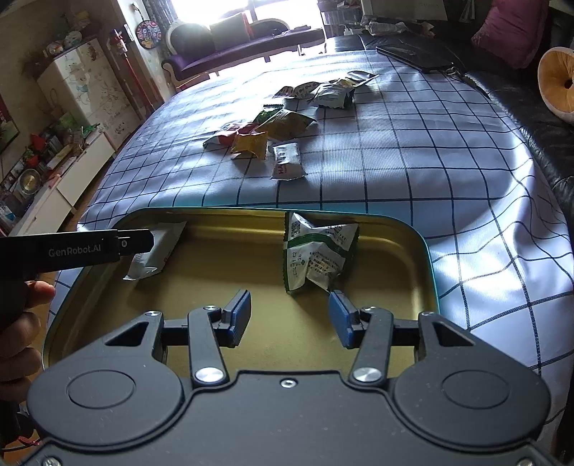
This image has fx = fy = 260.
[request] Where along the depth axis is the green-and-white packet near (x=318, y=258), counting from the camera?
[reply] 19.3 centimetres, roughly.
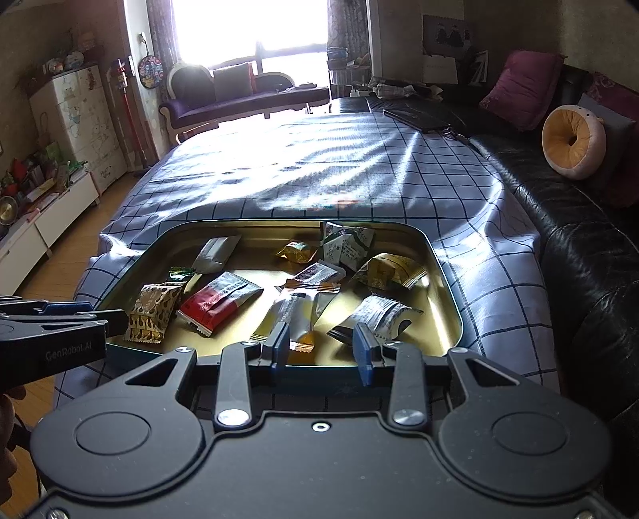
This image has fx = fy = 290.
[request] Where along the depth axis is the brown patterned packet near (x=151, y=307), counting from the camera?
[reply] 23.6 centimetres, roughly.
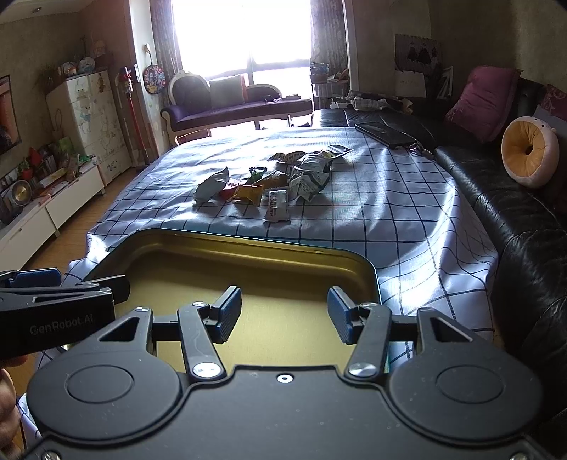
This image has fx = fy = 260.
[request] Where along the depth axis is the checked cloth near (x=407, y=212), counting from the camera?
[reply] 34.2 centimetres, roughly.
